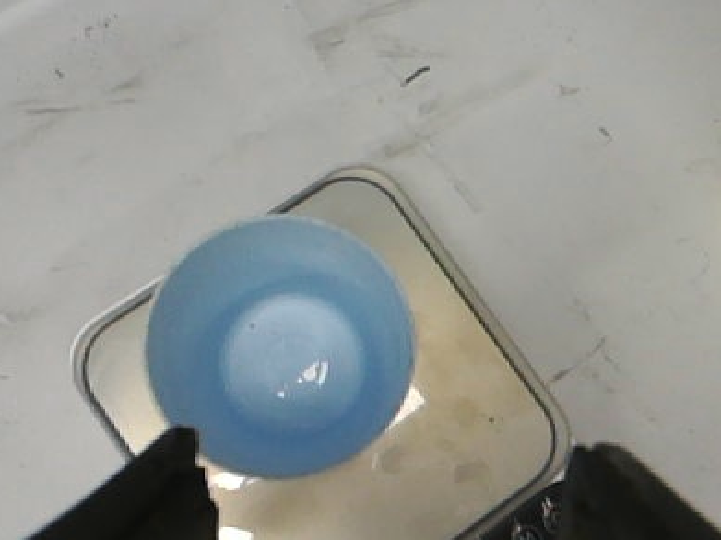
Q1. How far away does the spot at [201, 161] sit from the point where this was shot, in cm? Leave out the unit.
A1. 38.6

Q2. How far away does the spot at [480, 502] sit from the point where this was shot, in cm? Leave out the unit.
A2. 32.7

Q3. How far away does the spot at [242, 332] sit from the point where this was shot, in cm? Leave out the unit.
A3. 28.5

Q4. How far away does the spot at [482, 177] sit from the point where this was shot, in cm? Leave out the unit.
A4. 38.9

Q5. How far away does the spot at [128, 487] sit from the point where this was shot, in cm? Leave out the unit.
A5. 9.9

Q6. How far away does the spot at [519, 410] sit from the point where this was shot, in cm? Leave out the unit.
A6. 33.4

